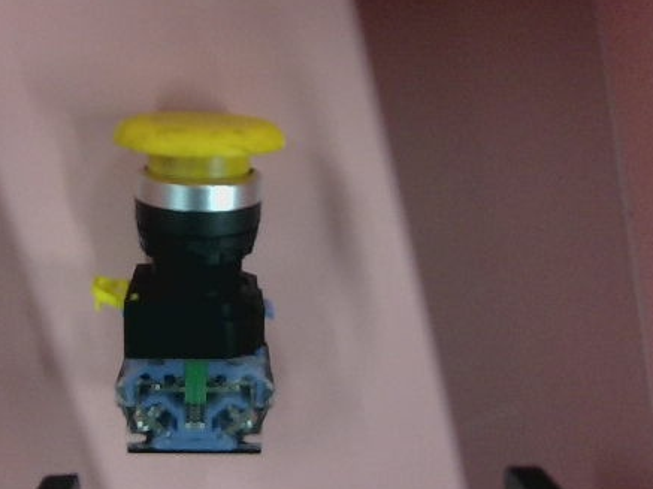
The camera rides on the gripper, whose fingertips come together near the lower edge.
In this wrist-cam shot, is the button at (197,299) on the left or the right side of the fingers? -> Left.
